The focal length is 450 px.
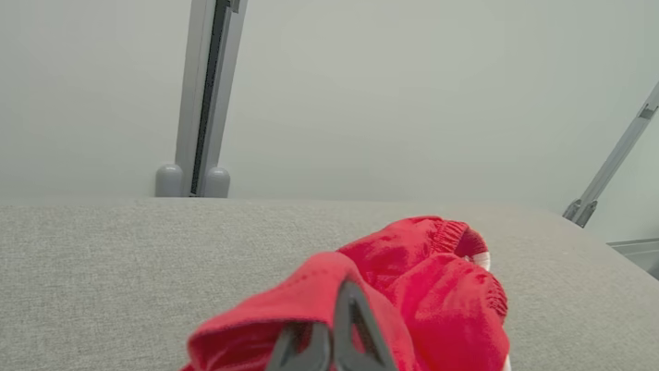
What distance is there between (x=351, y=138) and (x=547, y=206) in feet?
2.180

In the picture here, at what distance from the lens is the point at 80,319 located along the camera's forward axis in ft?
0.817

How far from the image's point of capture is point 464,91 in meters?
0.881

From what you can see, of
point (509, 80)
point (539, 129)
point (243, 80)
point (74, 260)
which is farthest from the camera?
point (539, 129)

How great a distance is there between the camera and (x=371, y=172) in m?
0.889

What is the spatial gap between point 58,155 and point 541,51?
847 mm

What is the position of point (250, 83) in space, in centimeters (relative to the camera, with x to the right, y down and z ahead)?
(-11.5, -14.8, 71.0)

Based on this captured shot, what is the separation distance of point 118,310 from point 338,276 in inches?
8.26

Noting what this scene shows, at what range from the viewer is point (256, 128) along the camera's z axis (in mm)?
749

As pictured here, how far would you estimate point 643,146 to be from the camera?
115.2cm

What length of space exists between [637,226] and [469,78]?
91.4cm

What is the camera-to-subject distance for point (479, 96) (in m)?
0.902

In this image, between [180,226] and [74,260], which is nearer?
[74,260]

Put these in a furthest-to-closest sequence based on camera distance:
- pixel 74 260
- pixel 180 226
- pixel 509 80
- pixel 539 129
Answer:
pixel 539 129 > pixel 509 80 > pixel 180 226 > pixel 74 260

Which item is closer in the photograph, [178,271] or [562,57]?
[178,271]

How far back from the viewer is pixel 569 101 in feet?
3.302

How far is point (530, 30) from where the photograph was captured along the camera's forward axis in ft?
2.843

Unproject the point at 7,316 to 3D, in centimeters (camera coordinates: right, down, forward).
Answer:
(-17.5, 7.1, 23.9)

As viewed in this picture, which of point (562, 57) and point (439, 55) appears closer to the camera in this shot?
point (439, 55)

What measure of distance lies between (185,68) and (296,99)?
0.567ft

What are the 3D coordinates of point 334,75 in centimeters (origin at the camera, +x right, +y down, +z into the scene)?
(0.9, -17.1, 75.7)

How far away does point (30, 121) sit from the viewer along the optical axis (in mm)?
608

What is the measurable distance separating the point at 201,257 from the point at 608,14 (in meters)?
0.949
